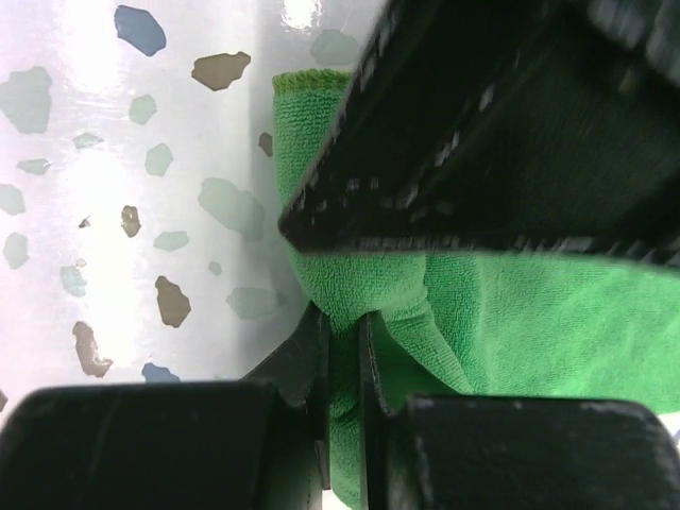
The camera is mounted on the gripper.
1. What's the distance to the spot at pixel <488, 48> from the camera position?
0.069 m
2. Estimate depth: the spot at pixel <165, 374>.
0.154 m
3. Is the spot at pixel <121, 108> at less than 0.07 m from the camera? Answer yes or no.
No
4. If you measured straight from the spot at pixel <385, 82> to the spot at pixel <488, 48> with a ruler, what would you get?
0.020 m
5. What's the distance between the spot at pixel <165, 374> and the spot at pixel <121, 55>?
0.109 m
6. The spot at pixel <121, 55> is how far from the camera?
0.130 m
7. Depth reading at the spot at pixel <385, 82>?
0.080 m
